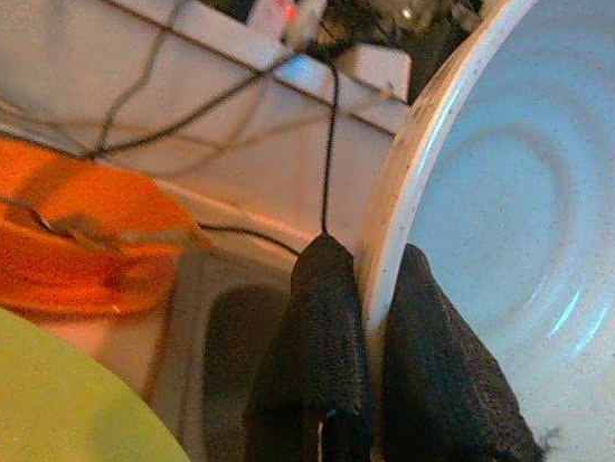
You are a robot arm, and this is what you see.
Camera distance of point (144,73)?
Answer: Estimated at 48.6cm.
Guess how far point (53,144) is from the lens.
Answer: That's 47.9cm.
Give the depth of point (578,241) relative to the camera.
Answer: Looks like 15.1cm.
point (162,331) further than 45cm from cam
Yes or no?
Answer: No
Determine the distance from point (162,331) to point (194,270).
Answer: roughly 11.6cm
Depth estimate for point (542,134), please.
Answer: Estimated at 13.1cm.
